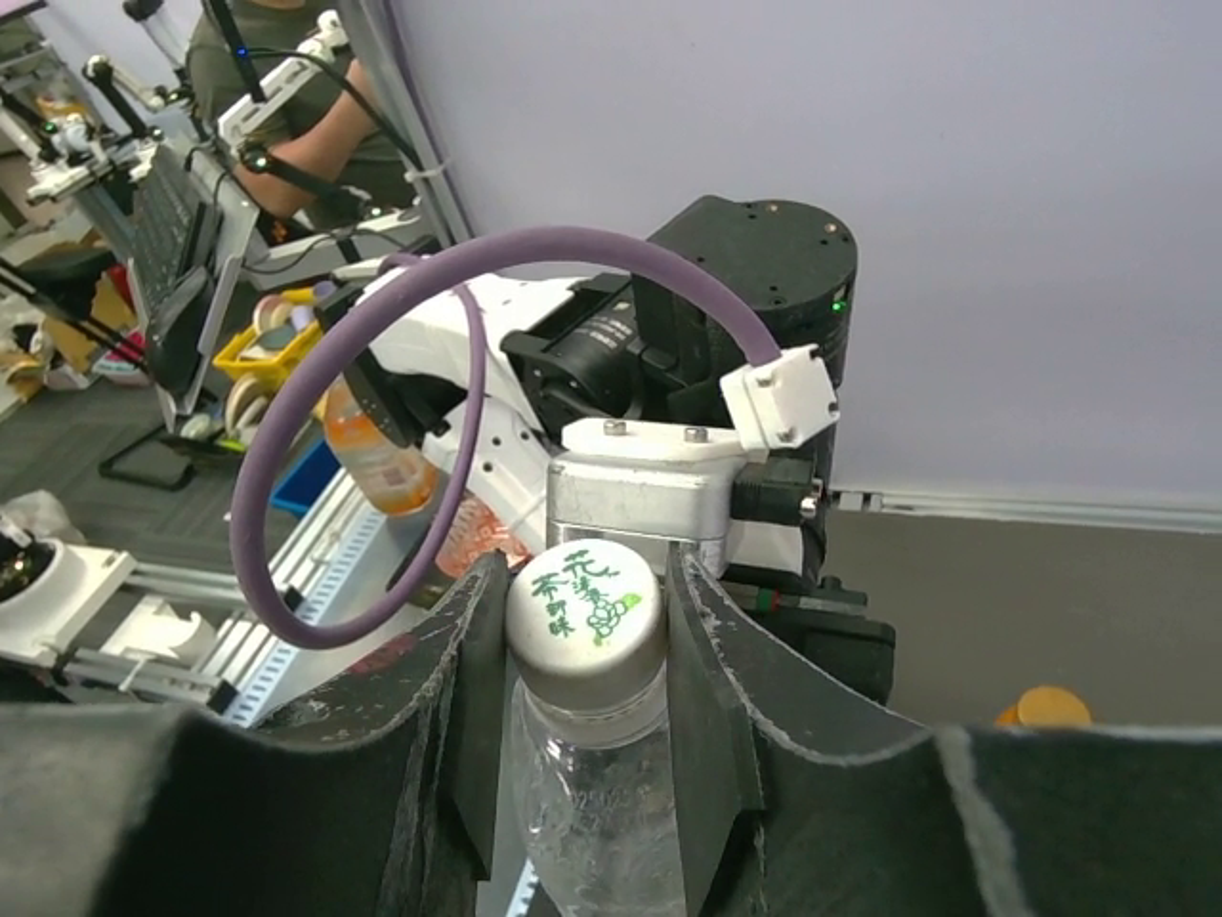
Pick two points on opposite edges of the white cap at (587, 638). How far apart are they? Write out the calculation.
Real size: about 3.1 cm
Opposite edges: (571, 541), (600, 711)
Apparent size = sqrt((600 - 571)^2 + (711 - 541)^2) = 172 px
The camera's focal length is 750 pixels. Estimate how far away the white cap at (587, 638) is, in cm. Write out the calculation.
Depth = focal length * real size / apparent size = 750 * 3.1 / 172 = 13.5 cm
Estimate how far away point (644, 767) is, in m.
0.146
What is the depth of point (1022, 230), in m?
0.563
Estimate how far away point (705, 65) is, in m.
0.553
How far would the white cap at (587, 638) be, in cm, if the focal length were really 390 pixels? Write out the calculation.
Depth = focal length * real size / apparent size = 390 * 3.1 / 172 = 7.0 cm
